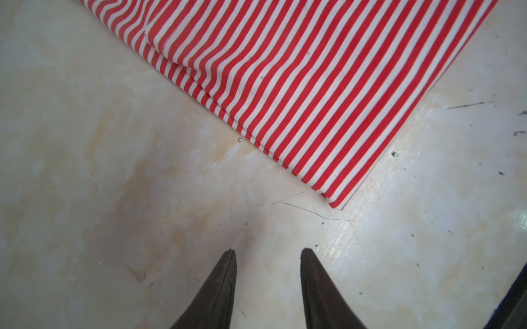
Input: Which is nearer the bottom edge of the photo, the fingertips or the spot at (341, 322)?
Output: the spot at (341, 322)
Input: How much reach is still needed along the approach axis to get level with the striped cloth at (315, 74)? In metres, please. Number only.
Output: 0.093
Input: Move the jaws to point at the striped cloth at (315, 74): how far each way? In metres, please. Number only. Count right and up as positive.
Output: (0.040, 0.079)
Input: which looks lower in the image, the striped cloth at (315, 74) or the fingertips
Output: the fingertips
